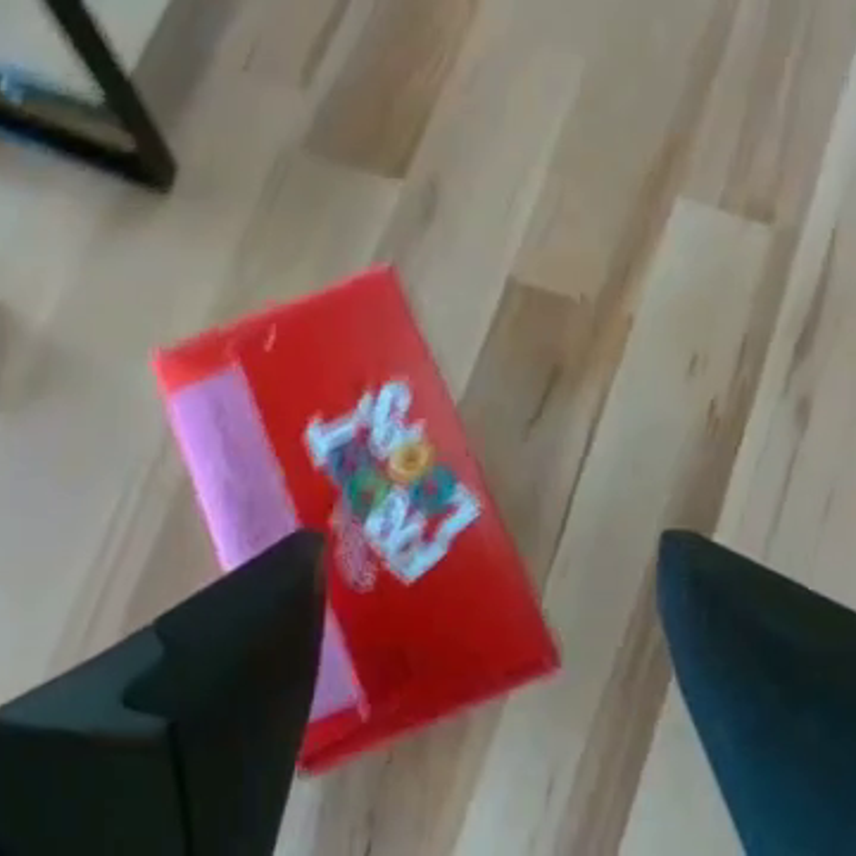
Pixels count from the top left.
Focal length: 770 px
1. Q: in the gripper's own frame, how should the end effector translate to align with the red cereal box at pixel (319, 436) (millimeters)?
28 millimetres to the left; 14 millimetres up
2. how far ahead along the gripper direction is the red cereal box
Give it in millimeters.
15 millimetres
